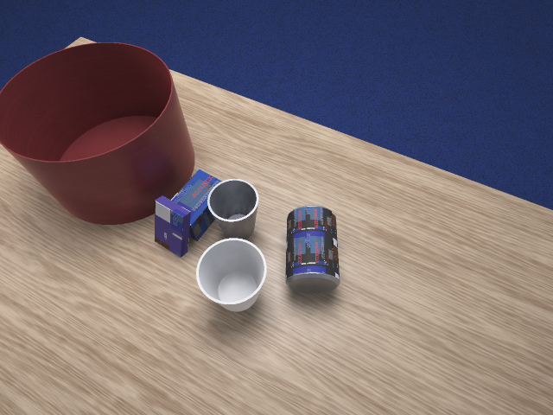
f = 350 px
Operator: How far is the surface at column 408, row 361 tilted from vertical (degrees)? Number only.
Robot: 90
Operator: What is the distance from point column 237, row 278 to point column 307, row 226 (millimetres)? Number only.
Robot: 132
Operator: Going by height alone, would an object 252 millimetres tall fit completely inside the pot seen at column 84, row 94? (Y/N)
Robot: N
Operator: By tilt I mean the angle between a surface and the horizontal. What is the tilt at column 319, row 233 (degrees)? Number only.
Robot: 12
